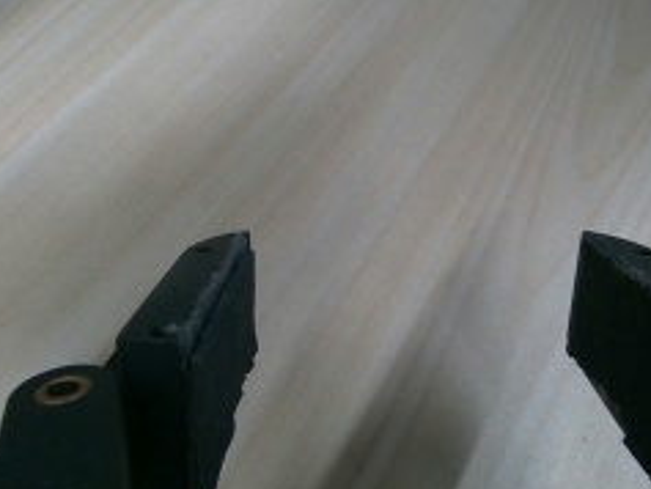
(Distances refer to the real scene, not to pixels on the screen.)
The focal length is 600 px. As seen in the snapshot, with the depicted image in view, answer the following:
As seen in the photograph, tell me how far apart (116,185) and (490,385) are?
9.7cm

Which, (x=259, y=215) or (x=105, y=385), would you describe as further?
(x=259, y=215)

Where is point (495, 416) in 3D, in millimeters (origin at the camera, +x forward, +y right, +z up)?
(127, 37, -37)

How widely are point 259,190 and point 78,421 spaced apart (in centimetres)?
8.9

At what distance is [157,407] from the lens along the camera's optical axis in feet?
0.23

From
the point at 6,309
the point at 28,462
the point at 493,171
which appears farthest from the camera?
the point at 493,171

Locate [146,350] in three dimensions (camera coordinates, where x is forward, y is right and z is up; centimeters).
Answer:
(6.9, -2.0, -1.2)

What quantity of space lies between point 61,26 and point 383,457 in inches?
5.33

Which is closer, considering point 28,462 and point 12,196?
point 28,462

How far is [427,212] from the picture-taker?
0.15 meters

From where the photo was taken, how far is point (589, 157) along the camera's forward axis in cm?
15.8

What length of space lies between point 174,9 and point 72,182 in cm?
5.9

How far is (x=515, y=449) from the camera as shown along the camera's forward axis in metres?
0.12

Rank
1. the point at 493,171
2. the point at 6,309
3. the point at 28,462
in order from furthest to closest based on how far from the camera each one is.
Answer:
the point at 493,171 → the point at 6,309 → the point at 28,462

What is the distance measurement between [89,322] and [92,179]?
0.04m

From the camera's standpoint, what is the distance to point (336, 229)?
14.2cm

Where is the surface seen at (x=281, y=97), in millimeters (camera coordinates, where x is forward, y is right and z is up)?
(157, -11, 39)

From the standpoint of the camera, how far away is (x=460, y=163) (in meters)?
0.15

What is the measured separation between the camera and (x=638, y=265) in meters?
0.08

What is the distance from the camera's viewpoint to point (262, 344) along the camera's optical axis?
129 millimetres

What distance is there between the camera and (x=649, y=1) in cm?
18.7

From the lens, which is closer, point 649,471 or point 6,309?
point 649,471

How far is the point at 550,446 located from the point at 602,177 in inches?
2.90
